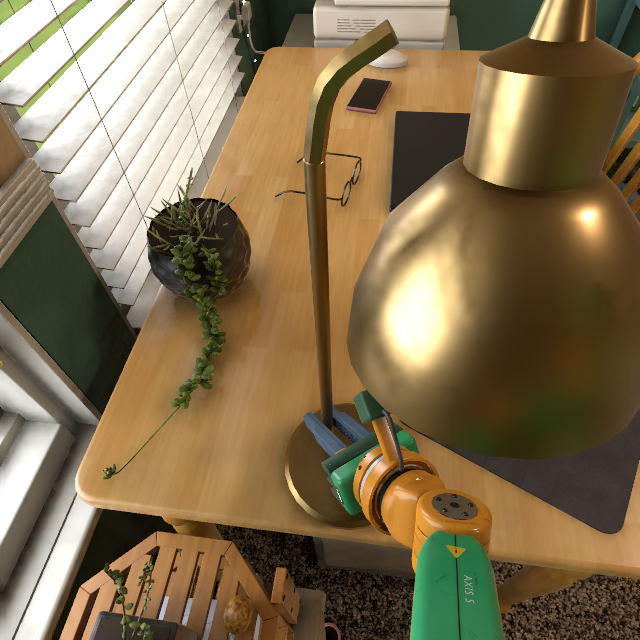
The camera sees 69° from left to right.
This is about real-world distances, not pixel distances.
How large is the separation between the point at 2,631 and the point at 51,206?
1.849 feet

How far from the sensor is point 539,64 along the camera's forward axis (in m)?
0.169

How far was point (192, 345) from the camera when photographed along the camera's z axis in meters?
0.674

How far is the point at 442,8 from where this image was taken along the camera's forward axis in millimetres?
1175

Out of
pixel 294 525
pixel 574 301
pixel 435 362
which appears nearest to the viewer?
pixel 574 301

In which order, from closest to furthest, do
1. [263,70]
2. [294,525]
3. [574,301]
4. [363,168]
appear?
[574,301] → [294,525] → [363,168] → [263,70]

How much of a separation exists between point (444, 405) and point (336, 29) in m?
1.306

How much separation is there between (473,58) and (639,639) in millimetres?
1427

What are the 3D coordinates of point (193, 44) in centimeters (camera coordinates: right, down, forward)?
(-27.8, -60.4, 102.8)

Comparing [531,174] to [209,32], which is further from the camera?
[209,32]

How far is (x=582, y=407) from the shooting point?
0.199 metres

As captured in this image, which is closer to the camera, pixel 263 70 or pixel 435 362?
pixel 435 362

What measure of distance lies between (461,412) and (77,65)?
74.7 cm

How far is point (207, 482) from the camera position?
55.2 centimetres

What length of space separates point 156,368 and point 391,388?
1.632 feet

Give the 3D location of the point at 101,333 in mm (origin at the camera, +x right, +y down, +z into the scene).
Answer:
(-354, 22, 759)

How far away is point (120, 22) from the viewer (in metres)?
0.771

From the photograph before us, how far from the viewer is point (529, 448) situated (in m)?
0.211

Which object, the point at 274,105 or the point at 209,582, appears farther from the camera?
the point at 274,105

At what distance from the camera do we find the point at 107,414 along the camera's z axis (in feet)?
2.006

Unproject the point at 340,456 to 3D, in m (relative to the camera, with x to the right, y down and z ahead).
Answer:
(0.019, 0.125, 0.429)

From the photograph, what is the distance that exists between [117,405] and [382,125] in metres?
0.775

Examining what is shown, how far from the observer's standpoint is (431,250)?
20.7 centimetres
